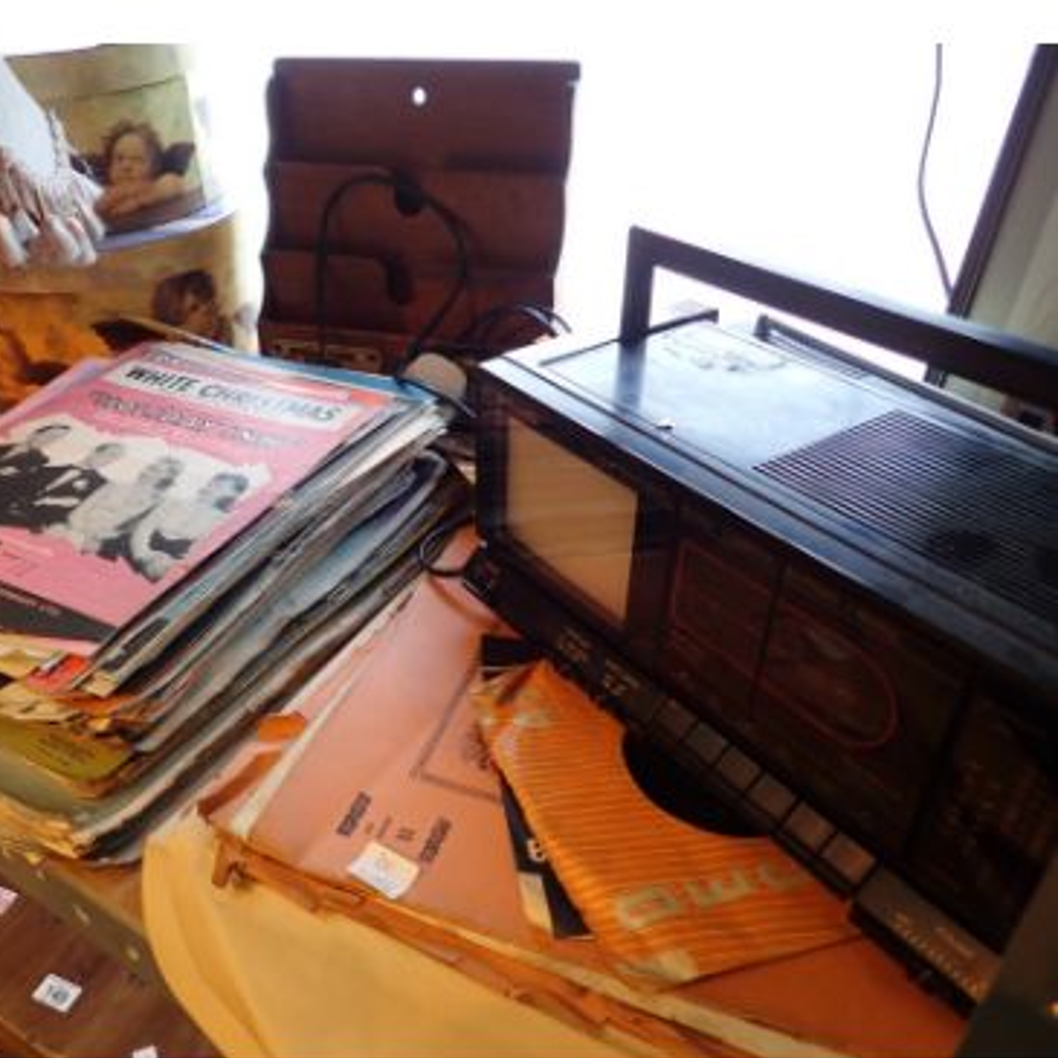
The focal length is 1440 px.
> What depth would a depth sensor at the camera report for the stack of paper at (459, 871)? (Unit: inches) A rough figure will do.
about 24 inches
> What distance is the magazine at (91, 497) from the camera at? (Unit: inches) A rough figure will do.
about 29 inches
